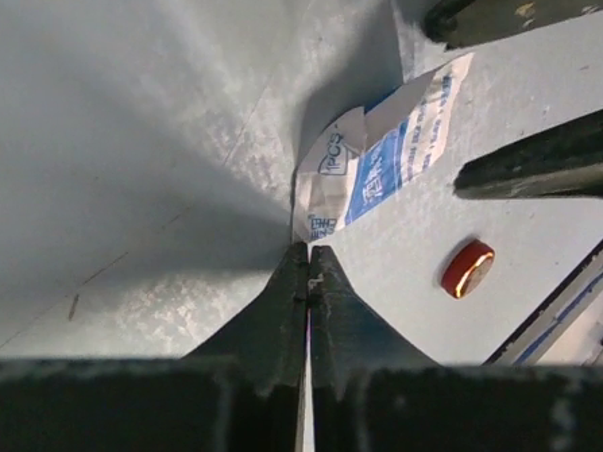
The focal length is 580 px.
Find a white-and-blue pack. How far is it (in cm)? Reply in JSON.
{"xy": [381, 145], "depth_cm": 13.1}
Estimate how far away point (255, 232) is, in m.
0.133
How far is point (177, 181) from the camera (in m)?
0.108
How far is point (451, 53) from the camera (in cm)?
14.6
